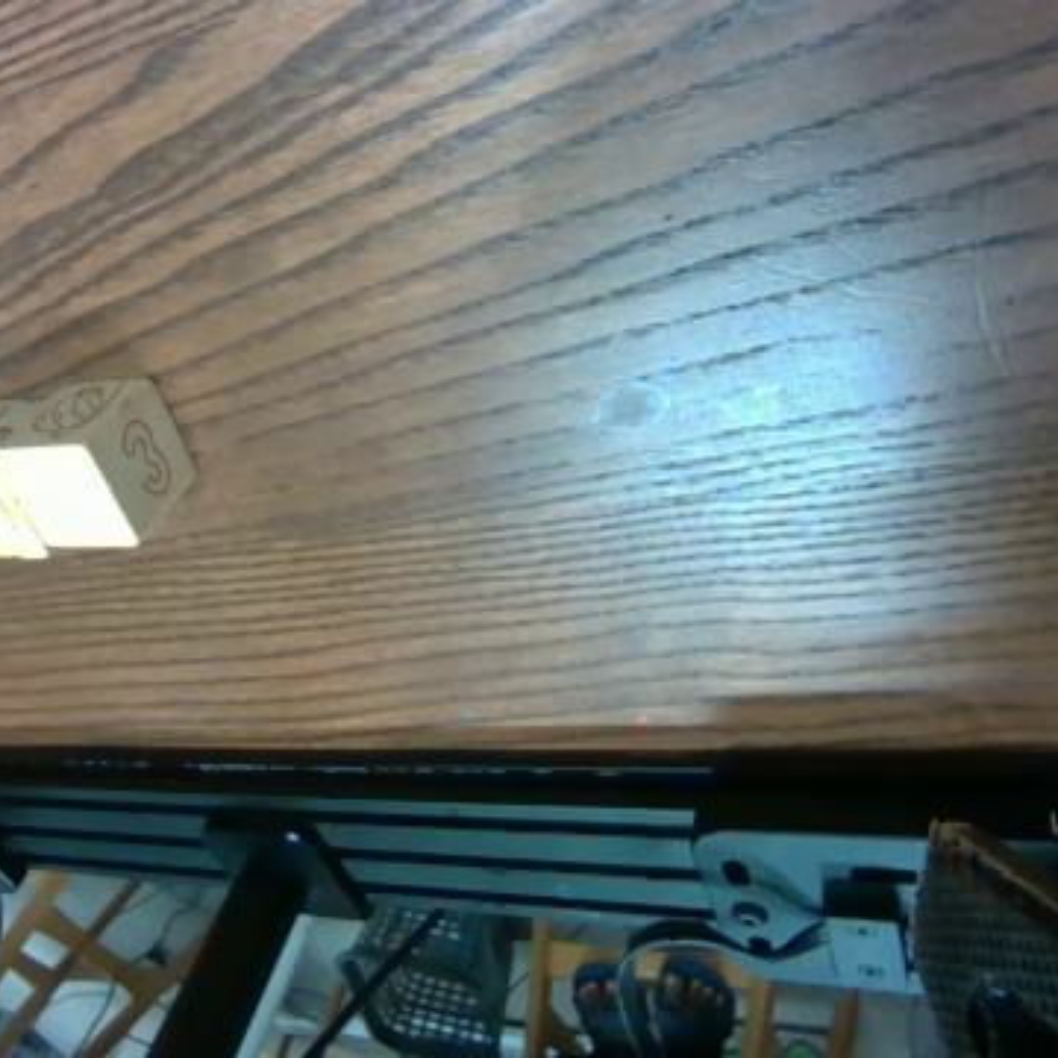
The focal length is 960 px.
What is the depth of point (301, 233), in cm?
19.5
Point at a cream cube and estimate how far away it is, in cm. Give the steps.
Position in the image: (95, 468)
Opposite edges: (27, 511), (172, 420)
Span in the image = √((172 − 27)² + (511 − 420)²) = 171 px
Real span ≈ 4.1 cm
Depth = focal length × real span / span in the image = 960 × 4.1 / 171 = 23.0 cm
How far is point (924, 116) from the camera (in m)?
0.147
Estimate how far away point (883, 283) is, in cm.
16.6
